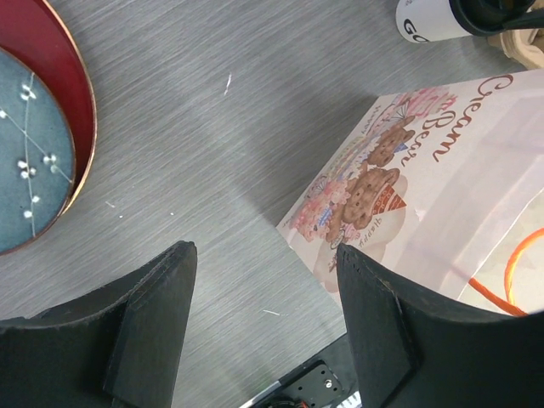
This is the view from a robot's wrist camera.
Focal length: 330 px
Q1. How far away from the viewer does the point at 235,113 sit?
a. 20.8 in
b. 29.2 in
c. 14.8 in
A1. c.

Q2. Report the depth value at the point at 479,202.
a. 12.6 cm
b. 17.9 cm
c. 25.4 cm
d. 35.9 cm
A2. b.

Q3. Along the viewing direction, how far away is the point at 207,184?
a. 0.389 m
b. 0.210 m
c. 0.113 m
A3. a.

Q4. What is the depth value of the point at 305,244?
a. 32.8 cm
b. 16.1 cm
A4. a.

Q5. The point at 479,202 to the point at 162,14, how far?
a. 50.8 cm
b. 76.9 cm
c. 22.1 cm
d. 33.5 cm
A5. d.

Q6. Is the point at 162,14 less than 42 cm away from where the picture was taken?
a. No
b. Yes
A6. b.

